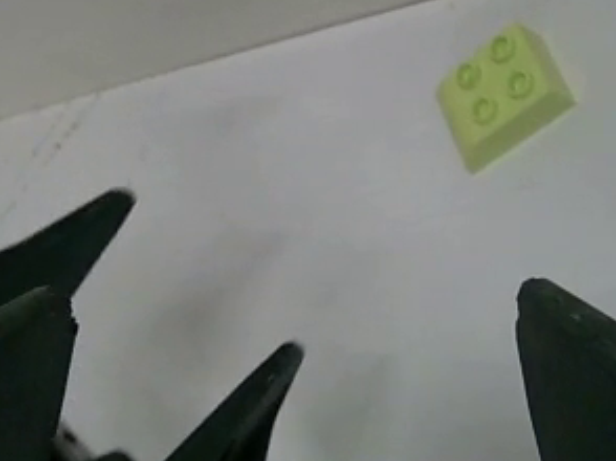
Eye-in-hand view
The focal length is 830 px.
What gripper opening do I need for the yellow-green lego at pixel (508, 91) in centimetres?
Answer: 4.3
What's the range from the camera to the yellow-green lego at pixel (508, 91) in centimetres?
Answer: 28.3
